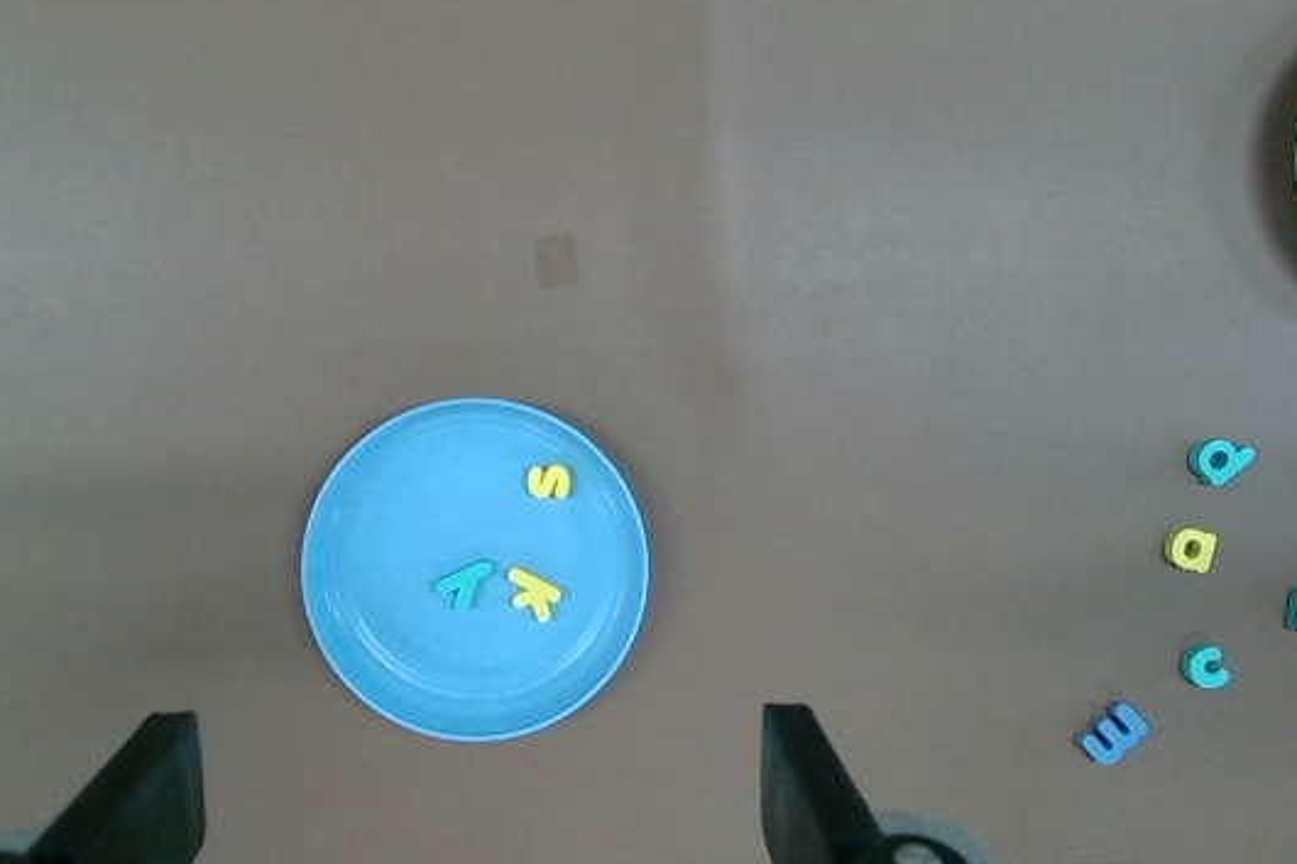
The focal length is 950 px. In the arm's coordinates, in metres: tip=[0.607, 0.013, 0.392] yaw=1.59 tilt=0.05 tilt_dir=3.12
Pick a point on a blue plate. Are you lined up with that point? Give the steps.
Blue plate: pixel (395, 627)
Spot straight below the gripper: (529, 448)
Error right in the picture ≈ -0.081 m
Error up in the picture ≈ -0.104 m
Picture right, in the arm's axes = (cos(yaw), sin(yaw)) = (cos(1.59), sin(1.59)) = (-0.019, 1.000)
Picture up, in the arm's axes = (-sin(yaw), cos(yaw)) = (-1.000, -0.019)
Move = error right × picture right + error up × picture up = -0.081 × (-0.019, 1.000) + (-0.104) × (-1.000, -0.019) = (0.106, -0.079) m
Goal = tip + move = (0.607, 0.013) + (0.106, -0.079) = (0.713, -0.066) m
Length of the move = √(0.106² + (-0.079)²) = 0.132 m
Lined up (within 0.02 m)? 0.132 ≥ 0.02, so no
